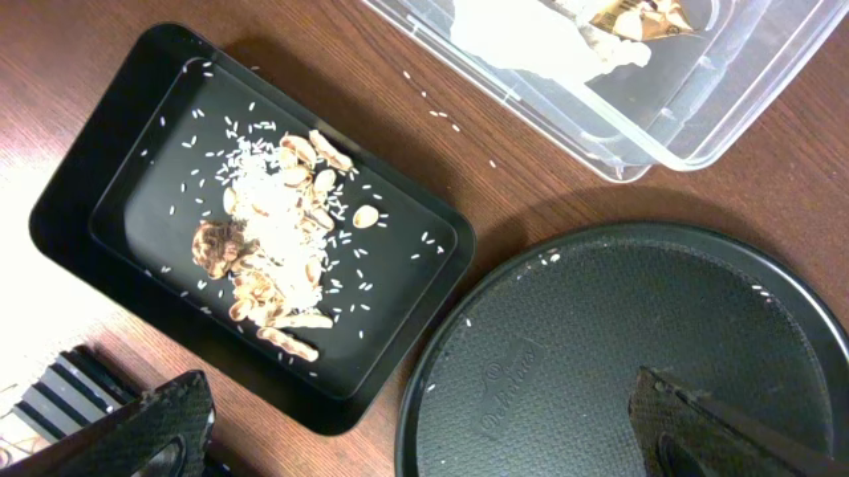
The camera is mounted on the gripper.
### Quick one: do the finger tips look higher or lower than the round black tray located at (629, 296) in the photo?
lower

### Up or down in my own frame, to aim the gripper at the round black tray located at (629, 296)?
down

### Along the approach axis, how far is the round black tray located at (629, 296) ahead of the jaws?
approximately 21.1 centimetres

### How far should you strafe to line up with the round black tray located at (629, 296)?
15.9 centimetres right

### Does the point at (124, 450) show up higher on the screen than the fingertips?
no

